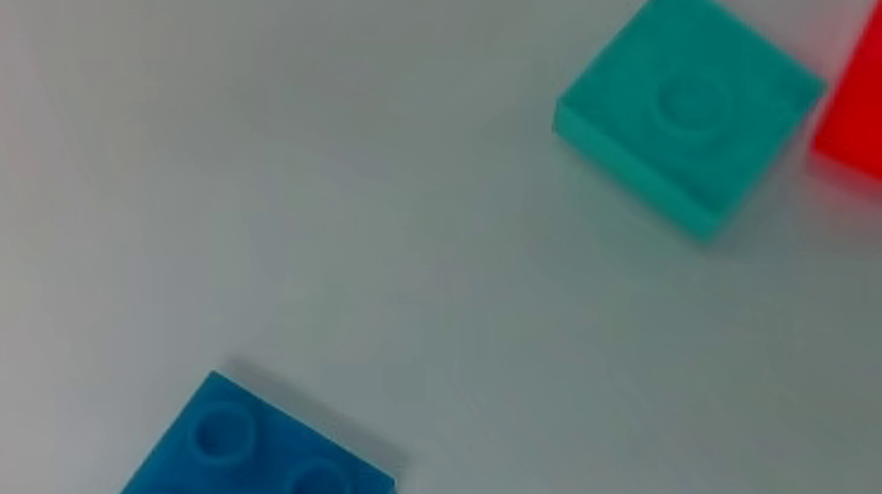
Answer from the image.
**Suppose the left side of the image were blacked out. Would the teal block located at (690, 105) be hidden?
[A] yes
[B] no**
[B] no

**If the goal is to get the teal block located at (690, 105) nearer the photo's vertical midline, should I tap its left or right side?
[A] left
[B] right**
[B] right

